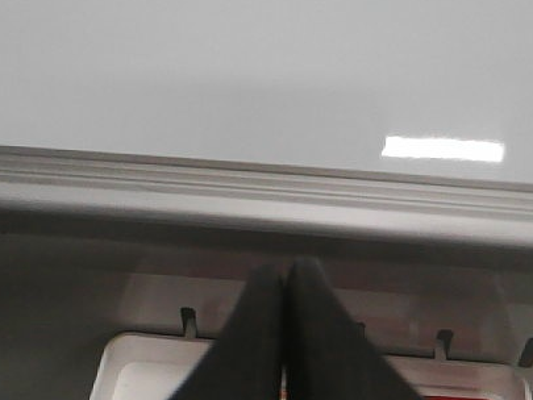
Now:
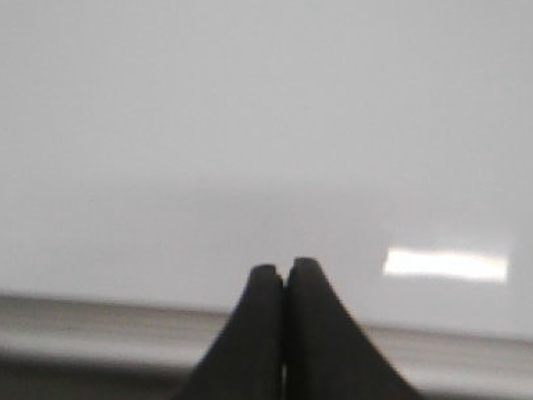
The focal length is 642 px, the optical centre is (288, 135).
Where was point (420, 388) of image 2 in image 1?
[417, 236]
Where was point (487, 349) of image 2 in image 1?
[488, 195]
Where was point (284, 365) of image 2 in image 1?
on the gripper
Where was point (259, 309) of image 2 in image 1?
on the gripper
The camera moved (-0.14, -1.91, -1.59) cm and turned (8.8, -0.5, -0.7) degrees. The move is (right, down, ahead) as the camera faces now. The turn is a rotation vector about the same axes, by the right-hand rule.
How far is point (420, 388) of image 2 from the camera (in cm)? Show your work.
In image 1: (417, 236)
Lens distortion: small
With the camera's turn undone = (417, 236) rotated by (-8.8, 0.5, 0.7) degrees = (426, 342)
Parallax in y = 342 − 388 = -46 px
Pixels from centre = 342 − 135 = 207 px
Depth = (focal length × move down − pixels from centre × move ahead) ÷ parallax = (642 × (-1.91) − 207 × (-1.59)) ÷ (-46) = (-1226.22 − (-329.13)) ÷ (-46) = -897.09 ÷ (-46) = 19.5 cm
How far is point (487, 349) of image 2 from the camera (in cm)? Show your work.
In image 1: (488, 195)
Lens distortion: small
With the camera's turn undone = (488, 195) rotated by (-8.8, 0.5, 0.7) degrees = (498, 300)
Parallax in y = 300 − 349 = -49 px
Pixels from centre = 300 − 135 = 165 px
Depth = (focal length × move down − pixels from centre × move ahead) ÷ parallax = (642 × (-1.91) − 165 × (-1.59)) ÷ (-49) = (-1226.22 − (-262.35)) ÷ (-49) = -963.87 ÷ (-49) = 19.7 cm
